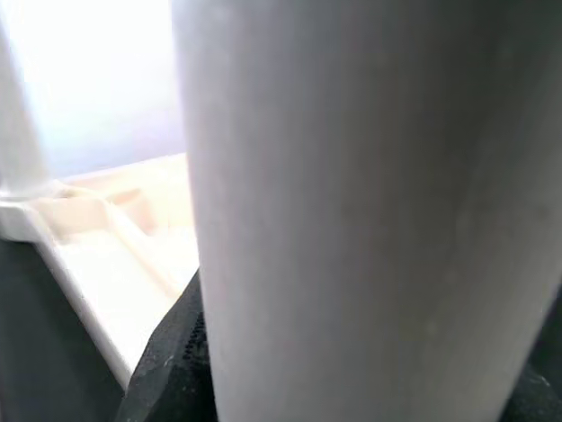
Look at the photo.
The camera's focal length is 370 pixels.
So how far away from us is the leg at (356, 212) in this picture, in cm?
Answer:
4.9
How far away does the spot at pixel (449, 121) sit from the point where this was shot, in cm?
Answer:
4.4
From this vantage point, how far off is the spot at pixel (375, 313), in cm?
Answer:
5.5
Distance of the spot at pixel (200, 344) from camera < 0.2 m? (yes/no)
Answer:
yes
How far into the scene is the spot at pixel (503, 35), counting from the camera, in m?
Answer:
0.040
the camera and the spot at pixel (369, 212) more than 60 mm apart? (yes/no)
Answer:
no
